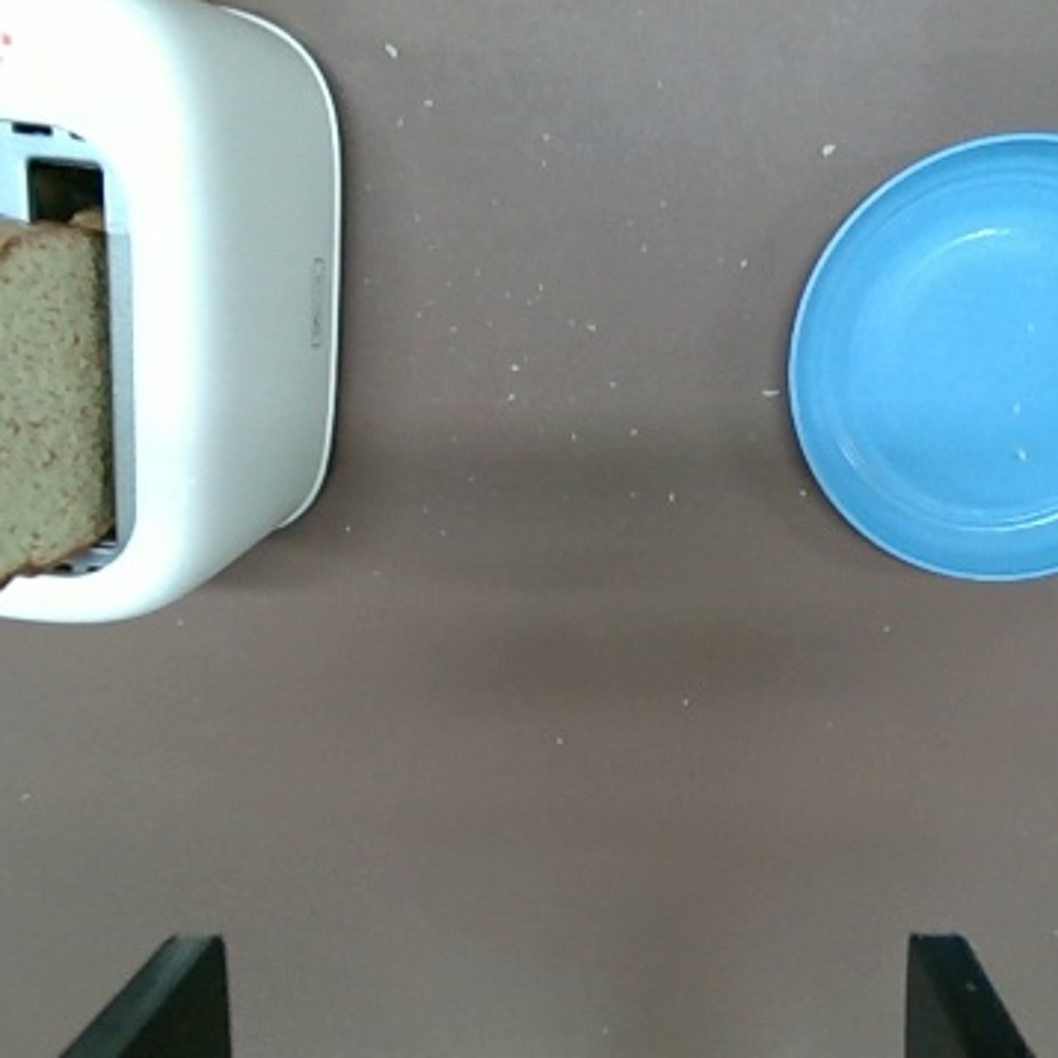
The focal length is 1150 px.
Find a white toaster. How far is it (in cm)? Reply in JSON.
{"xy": [220, 247], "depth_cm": 38.5}
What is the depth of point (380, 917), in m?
0.62
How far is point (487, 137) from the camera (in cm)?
50.6
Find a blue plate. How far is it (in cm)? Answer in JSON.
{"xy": [1015, 360], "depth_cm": 52.2}
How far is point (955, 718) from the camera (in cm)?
57.7
